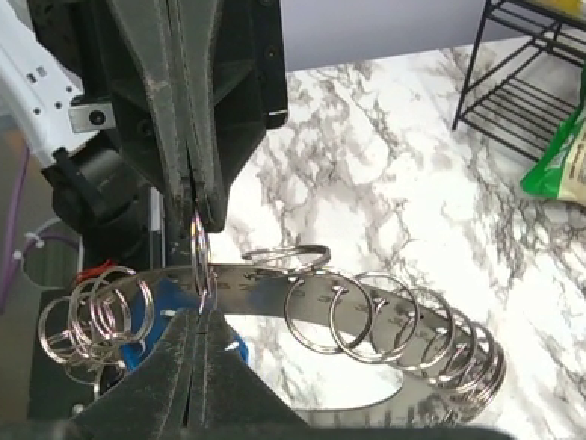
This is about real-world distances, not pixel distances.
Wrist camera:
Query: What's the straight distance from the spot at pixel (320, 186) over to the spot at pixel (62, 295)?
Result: ~29.7 centimeters
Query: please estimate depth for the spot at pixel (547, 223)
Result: That's 61.5 centimeters.
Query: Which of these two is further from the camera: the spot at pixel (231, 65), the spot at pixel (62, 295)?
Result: The more distant is the spot at pixel (62, 295).
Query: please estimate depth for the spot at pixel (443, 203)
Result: Looks like 63.6 centimeters.
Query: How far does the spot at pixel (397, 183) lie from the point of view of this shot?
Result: Depth: 65.6 centimeters.
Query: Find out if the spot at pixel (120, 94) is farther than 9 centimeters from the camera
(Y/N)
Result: Y
